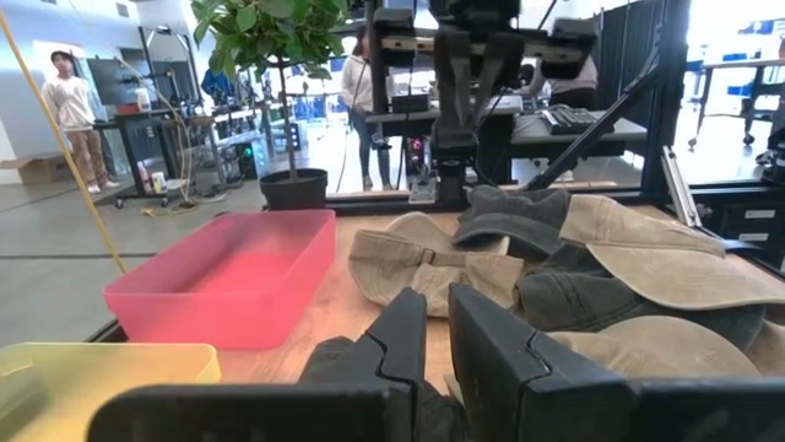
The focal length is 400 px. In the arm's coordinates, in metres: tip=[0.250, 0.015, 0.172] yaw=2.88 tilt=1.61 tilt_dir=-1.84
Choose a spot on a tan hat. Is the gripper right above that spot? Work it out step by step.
Tan hat: at (664, 258)
Where the gripper would land: below the picture
Gap right in the picture: about 0.234 m
Gap up in the picture: about 0.246 m
Picture right, in the arm's axes = (cos(yaw), sin(yaw)) = (cos(2.88), sin(2.88)) = (-0.966, 0.259)
Picture up, in the arm's axes = (-sin(yaw), cos(yaw)) = (-0.259, -0.966)
Move = gap right * picture right + gap up * picture up = 0.234 * (-0.966, 0.259) + 0.246 * (-0.259, -0.966) = (-0.290, -0.177) m
New position = tip + move = (0.250, 0.015) + (-0.290, -0.177) = (-0.040, -0.162) m
Length of the move = sqrt((-0.290)^2 + (-0.177)^2) = 0.340 m
Lined up (within 0.02 m)? 0.340 >= 0.02, so no
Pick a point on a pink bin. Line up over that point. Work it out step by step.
Pink bin: at (180, 305)
Where the gripper would land: below the picture
Gap right in the picture: about -0.233 m
Gap up in the picture: about 0.246 m
Picture right, in the arm's axes = (cos(yaw), sin(yaw)) = (cos(2.88), sin(2.88)) = (-0.966, 0.259)
Picture up, in the arm's axes = (-sin(yaw), cos(yaw)) = (-0.259, -0.966)
Move = gap right * picture right + gap up * picture up = -0.233 * (-0.966, 0.259) + 0.246 * (-0.259, -0.966) = (0.161, -0.298) m
New position = tip + move = (0.250, 0.015) + (0.161, -0.298) = (0.411, -0.283) m
Length of the move = sqrt(0.161^2 + (-0.298)^2) = 0.339 m
Lined up to begin with (within 0.02 m)? 0.339 >= 0.02, so no
